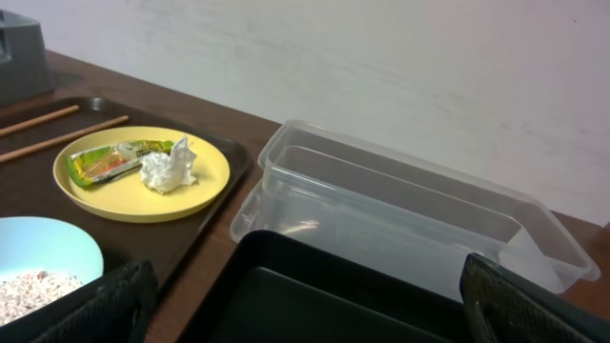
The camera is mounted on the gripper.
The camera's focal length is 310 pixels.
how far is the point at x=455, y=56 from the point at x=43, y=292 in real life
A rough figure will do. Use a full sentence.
The point at x=455, y=56 lies at a distance from the point at x=43, y=292 of about 58 cm.
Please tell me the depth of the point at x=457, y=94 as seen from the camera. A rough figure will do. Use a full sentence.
The point at x=457, y=94 appears at a camera distance of 52 cm.
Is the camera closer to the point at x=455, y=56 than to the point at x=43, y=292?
No.
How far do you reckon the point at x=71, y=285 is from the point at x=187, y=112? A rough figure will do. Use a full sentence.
Measured in 3D, the distance from the point at x=71, y=285 to the point at x=187, y=112 is 37 cm.
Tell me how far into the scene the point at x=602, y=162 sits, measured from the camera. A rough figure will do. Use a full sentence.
The point at x=602, y=162 is at a depth of 53 cm.
